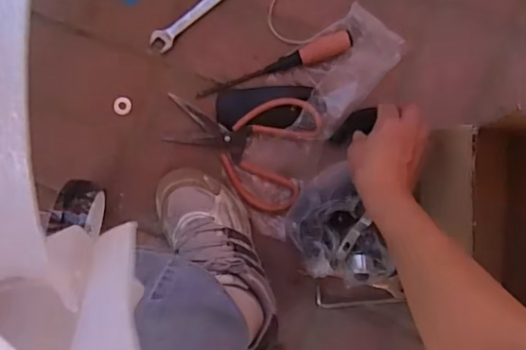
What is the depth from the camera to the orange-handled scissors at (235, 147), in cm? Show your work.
Edge pixels: (167, 138), (318, 138)
Actual span parallel to the image plane ≈ 18.8 cm
Span in the image = 318 − 167 = 151 px
Focal length ≈ 530 px
Depth = focal length × actual span / span in the image = 530 × 18.8 / 151 = 66.0 cm
